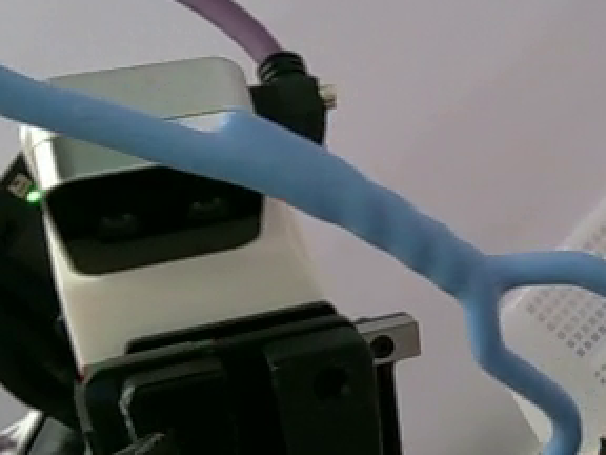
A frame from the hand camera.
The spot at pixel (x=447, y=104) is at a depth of 74.2 cm.
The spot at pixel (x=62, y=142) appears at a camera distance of 16.0 cm.
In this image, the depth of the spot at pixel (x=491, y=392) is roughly 84.5 cm.
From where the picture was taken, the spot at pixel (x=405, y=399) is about 84.3 cm away.
